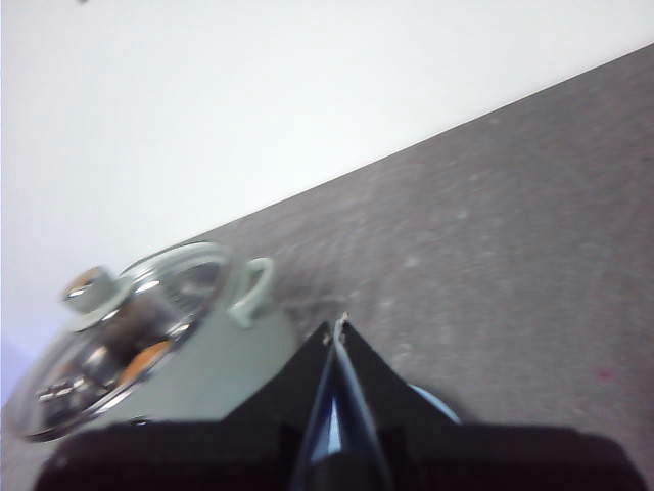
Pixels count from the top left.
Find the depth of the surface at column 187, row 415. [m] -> 0.354 meters
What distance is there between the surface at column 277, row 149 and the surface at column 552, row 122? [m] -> 0.452 meters
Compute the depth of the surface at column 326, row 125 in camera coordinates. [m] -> 0.793 meters
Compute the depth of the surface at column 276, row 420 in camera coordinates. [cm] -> 7.8 centimeters
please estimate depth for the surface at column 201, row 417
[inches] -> 14.2 inches
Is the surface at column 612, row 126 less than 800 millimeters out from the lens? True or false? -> True
